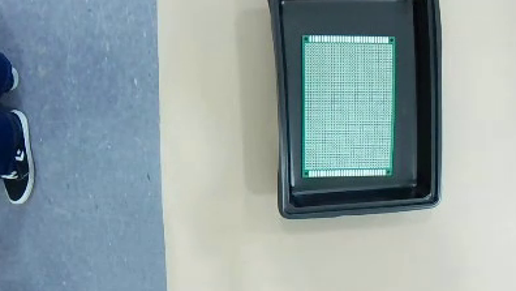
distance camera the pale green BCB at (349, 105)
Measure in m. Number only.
0.383
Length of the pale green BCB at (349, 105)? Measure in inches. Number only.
4.7
